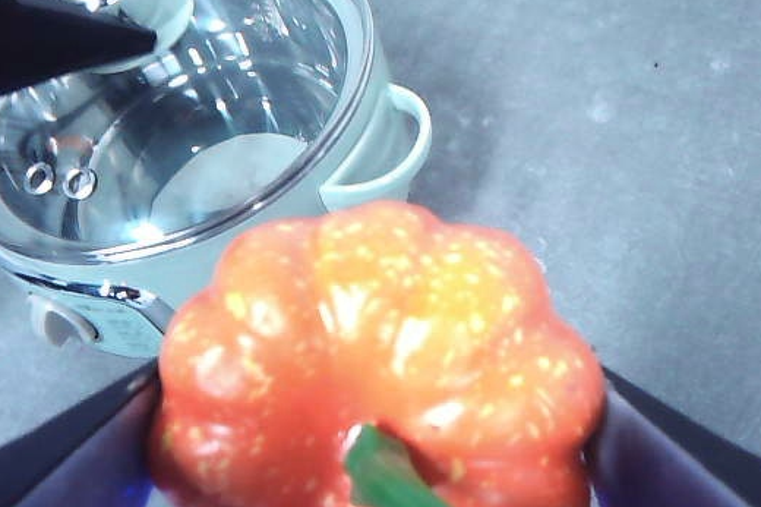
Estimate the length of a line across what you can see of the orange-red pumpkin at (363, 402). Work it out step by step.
Physical size ≈ 6.5 cm
Endpoints: (163, 402), (600, 402)
Size in the image = 600 − 163 = 437 px
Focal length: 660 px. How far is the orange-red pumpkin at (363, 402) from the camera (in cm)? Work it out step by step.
Depth = focal length × physical size ÷ size in the image = 660 × 6.5 ÷ 437 = 9.8 cm
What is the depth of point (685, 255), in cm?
39.2
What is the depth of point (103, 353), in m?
0.43
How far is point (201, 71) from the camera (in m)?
0.46
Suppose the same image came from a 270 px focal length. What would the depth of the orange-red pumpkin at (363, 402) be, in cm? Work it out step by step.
Depth = focal length × physical size ÷ size in the image = 270 × 6.5 ÷ 437 = 4.0 cm
